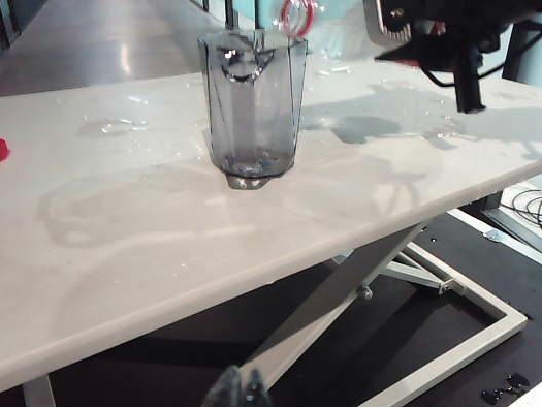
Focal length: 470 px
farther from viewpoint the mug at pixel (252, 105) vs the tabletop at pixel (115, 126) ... the tabletop
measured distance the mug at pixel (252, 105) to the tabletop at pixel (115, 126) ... 8 inches
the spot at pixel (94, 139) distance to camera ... 18 inches
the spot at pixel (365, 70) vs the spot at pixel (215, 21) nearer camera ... the spot at pixel (365, 70)
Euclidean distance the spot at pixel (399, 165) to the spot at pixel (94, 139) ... 11 inches
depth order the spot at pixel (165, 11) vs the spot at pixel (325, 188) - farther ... the spot at pixel (165, 11)
